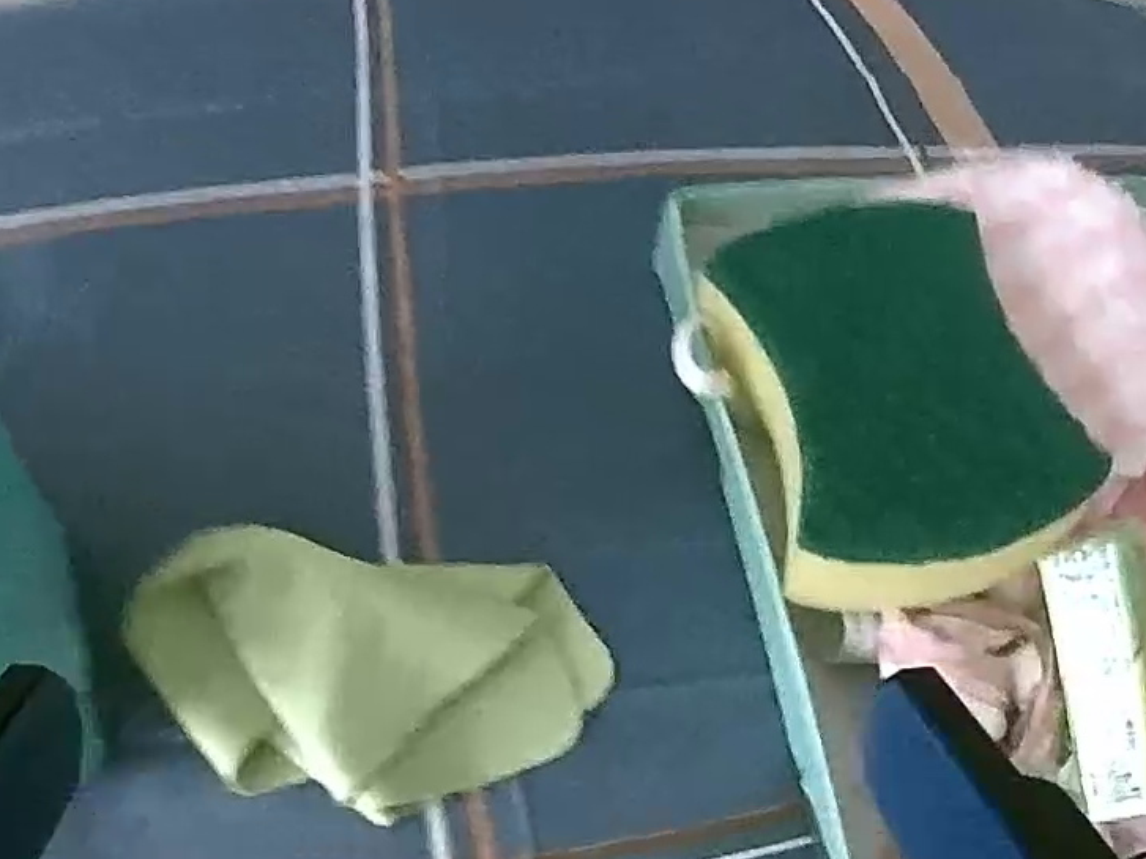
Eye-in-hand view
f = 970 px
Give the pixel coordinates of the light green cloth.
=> column 369, row 662
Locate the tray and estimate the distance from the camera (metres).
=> column 747, row 457, 0.22 m
